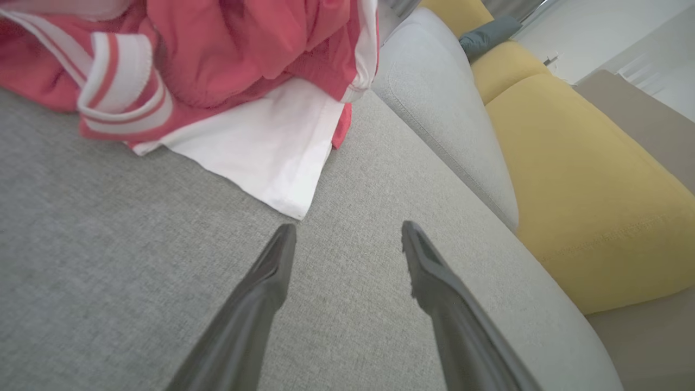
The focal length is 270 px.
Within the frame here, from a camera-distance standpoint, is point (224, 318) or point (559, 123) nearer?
point (224, 318)

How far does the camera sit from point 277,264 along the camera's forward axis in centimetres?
8.2

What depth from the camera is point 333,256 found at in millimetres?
180

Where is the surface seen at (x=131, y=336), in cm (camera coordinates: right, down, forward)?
(-9.0, 5.4, 10.6)

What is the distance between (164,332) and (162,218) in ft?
0.175

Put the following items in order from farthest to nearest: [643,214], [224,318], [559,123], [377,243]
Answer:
[559,123], [643,214], [377,243], [224,318]

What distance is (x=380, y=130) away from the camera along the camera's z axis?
315 millimetres

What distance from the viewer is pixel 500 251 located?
0.359 meters

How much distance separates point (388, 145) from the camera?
30.8 cm

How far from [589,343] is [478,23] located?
2536 millimetres

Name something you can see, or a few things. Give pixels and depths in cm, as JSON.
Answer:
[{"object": "garment", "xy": [218, 81], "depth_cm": 14.2}]

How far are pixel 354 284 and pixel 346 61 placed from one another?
15.6 centimetres

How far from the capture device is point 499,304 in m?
0.283

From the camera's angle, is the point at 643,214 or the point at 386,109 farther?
the point at 643,214

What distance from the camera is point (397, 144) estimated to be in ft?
1.075

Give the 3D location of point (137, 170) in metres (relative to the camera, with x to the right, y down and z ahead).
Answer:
(-0.107, -0.019, 0.132)

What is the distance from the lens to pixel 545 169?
2.750 feet

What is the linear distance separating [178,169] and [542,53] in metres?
2.748
